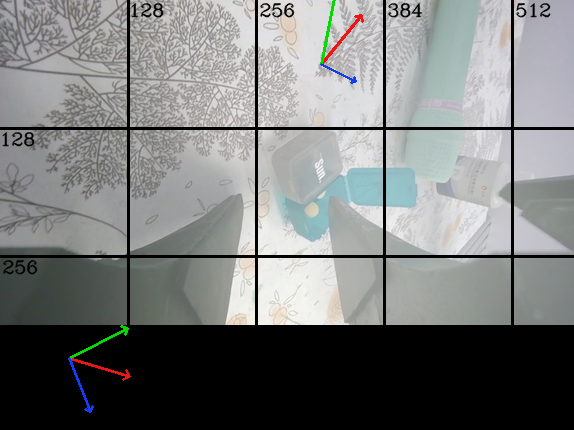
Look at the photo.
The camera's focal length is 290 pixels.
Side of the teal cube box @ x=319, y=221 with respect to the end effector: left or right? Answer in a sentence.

Relative to the end effector, the teal cube box @ x=319, y=221 falls on the right.

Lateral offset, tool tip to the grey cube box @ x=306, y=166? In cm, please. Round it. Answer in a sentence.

The lateral move that lines the hand up with the grey cube box @ x=306, y=166 is 1 cm to the right.

